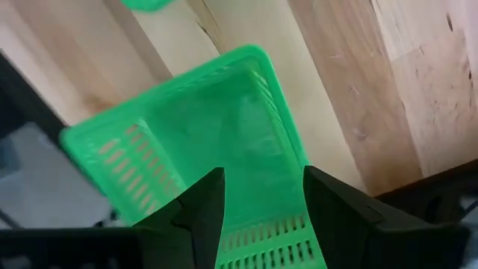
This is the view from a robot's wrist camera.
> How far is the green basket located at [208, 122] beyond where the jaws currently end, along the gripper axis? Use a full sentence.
The approach depth from the fingertips to the green basket located at [208, 122] is about 7.9 cm.
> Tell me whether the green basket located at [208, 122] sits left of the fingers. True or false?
True.
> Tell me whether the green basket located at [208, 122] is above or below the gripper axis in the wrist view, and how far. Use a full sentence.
In the end effector frame, the vertical misalignment between the approach axis and the green basket located at [208, 122] is 0.1 cm up.
